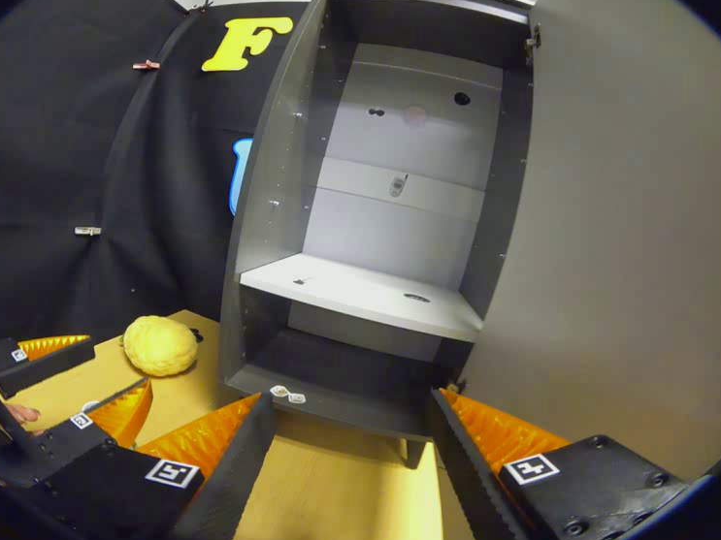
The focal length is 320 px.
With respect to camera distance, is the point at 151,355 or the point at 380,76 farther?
the point at 380,76

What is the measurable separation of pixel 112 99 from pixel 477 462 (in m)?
1.297

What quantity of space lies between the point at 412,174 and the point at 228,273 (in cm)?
43.2

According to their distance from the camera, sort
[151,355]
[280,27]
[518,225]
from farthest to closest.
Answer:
1. [280,27]
2. [151,355]
3. [518,225]

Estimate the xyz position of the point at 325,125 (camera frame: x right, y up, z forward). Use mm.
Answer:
(-70, 334, 569)

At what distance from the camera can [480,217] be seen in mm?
597

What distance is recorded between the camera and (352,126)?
2.014 ft

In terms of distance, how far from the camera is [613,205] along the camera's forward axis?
17.1cm

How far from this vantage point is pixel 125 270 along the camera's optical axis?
0.891 meters

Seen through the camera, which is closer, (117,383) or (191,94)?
(117,383)

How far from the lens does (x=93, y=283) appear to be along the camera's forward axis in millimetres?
799

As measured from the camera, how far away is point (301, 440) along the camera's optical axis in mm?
460

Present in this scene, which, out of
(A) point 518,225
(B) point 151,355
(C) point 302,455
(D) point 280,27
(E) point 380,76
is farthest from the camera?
(D) point 280,27

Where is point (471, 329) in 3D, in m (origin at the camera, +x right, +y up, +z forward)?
(0.144, -0.088, 0.380)

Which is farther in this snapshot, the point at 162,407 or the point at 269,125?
the point at 162,407

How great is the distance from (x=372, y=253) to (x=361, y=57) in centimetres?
54.7

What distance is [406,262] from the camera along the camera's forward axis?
639 mm

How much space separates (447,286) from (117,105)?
124.6 centimetres

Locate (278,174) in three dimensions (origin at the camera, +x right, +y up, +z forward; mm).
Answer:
(-124, 162, 435)

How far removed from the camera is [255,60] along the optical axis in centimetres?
76.1

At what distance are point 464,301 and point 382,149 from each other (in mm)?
390

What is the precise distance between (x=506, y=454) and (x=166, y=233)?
104.8 centimetres

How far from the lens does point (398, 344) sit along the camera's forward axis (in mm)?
680
